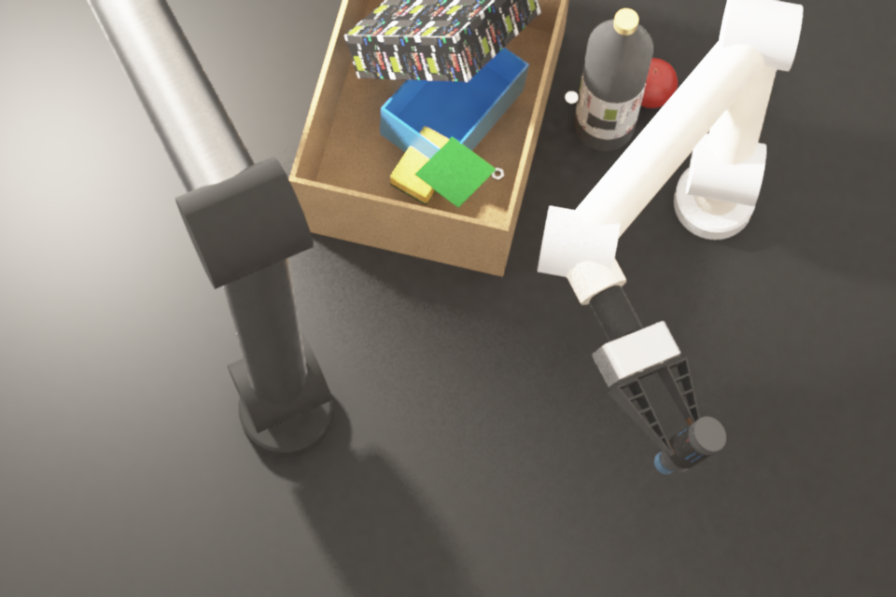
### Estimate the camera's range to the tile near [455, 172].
around 249 cm

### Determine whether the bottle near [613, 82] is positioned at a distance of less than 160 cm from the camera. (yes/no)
no

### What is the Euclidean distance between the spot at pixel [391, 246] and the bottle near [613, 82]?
around 39 cm

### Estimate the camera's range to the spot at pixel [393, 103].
around 255 cm

